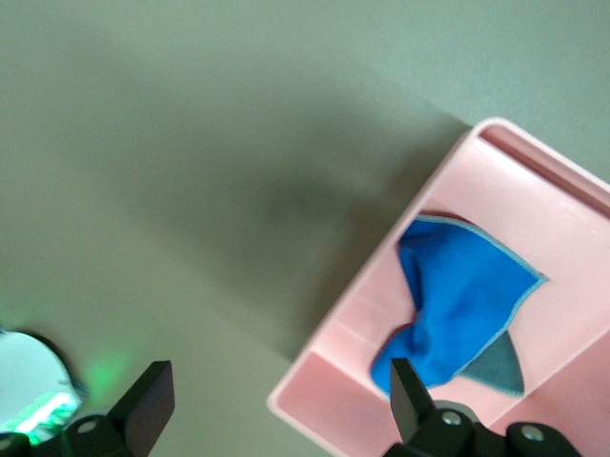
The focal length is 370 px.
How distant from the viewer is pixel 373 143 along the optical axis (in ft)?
1.162

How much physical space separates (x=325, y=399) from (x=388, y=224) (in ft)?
0.654

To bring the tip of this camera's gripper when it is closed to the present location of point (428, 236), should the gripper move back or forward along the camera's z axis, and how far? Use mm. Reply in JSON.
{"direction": "forward", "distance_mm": 186}

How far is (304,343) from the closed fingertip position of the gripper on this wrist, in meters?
0.293

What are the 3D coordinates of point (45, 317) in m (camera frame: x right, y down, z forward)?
(-0.402, 0.135, 0.561)

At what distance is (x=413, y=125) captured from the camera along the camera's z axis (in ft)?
1.115

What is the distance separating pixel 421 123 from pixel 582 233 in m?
0.175

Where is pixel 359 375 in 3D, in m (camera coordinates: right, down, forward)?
(0.062, 0.173, 0.435)

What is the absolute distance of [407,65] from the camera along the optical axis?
12.85 inches

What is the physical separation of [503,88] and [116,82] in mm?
394

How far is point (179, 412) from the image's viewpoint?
545 mm

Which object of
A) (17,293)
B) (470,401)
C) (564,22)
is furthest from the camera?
(17,293)

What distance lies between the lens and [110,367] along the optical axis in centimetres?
55.6

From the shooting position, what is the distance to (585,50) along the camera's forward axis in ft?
0.952

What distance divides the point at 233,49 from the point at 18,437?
35.2 centimetres

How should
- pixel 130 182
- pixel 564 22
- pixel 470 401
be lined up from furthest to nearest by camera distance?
pixel 130 182, pixel 470 401, pixel 564 22

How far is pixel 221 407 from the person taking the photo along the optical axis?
20.37 inches

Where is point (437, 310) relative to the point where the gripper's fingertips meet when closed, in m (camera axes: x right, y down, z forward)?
(0.132, 0.016, 0.179)

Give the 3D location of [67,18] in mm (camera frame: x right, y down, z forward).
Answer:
(-263, -232, 401)

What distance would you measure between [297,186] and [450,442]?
0.314 metres

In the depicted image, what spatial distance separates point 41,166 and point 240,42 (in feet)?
1.045

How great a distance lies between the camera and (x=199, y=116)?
393mm

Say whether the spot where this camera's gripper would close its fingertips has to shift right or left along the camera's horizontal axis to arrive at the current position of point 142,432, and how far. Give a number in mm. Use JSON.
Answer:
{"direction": "left", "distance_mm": 44}

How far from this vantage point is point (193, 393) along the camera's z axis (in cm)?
52.3

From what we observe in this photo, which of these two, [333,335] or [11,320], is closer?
[333,335]

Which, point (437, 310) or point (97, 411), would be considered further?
point (97, 411)
